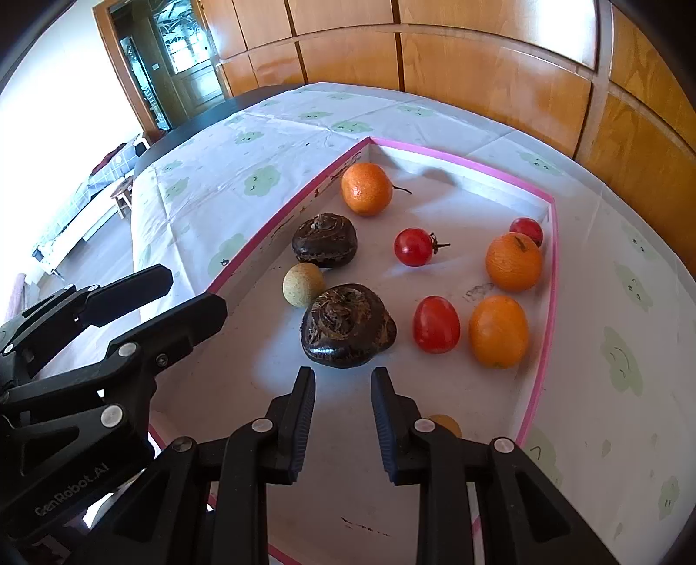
Prompt: Give me the range from the camera to the orange at (498,330). Measure in mm.
Response: 117 millimeters from the camera.

Prompt: Give me the range from the camera to the red tomato at (436,324). Measure in mm.
Response: 129 millimeters from the camera.

Prompt: Give me the range from the camera to pixel (208,344). Measure in mm.
Response: 164 millimeters from the camera.

Prompt: Give me the range from the camera to the pale round fruit at (303,285). Measure in mm.
Response: 153 millimeters from the camera.

Prompt: Give me the range from the camera to the pink-rimmed tray at (549,304). Measure in mm.
Response: 122 millimeters from the camera.

Prompt: Give me the range from the camera to pixel (249,214). Measure in mm.
Response: 238 millimeters from the camera.

Prompt: i need the depth for pixel (231,409)
Measure in mm.
Response: Somewhere near 141 millimeters.

